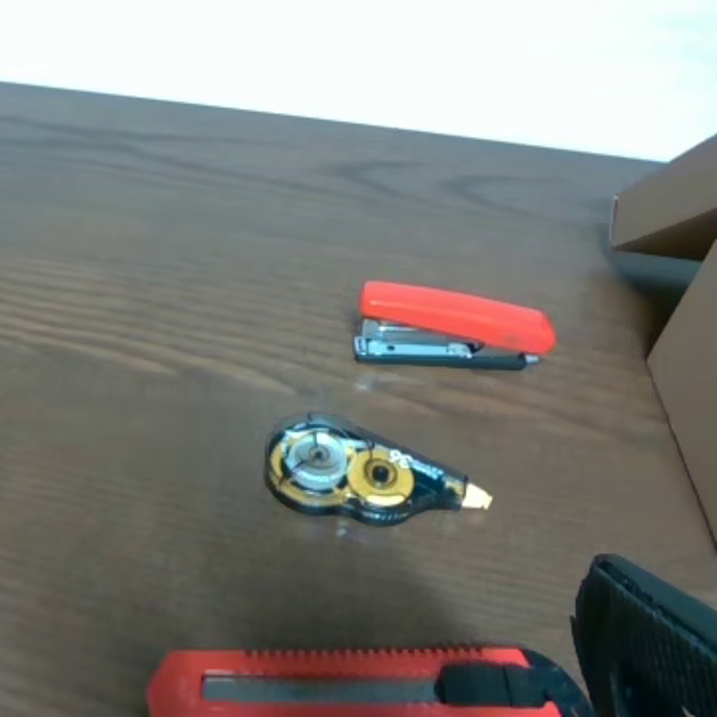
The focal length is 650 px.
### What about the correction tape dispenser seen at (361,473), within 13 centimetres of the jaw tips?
No.

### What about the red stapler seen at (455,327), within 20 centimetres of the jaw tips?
No.

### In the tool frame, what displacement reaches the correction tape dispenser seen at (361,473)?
3.7 centimetres right, 9.2 centimetres down, 15.6 centimetres forward.

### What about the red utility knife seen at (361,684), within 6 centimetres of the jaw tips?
No.

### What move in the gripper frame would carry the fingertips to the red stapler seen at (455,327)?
9.2 centimetres right, 5.9 centimetres down, 23.6 centimetres forward.

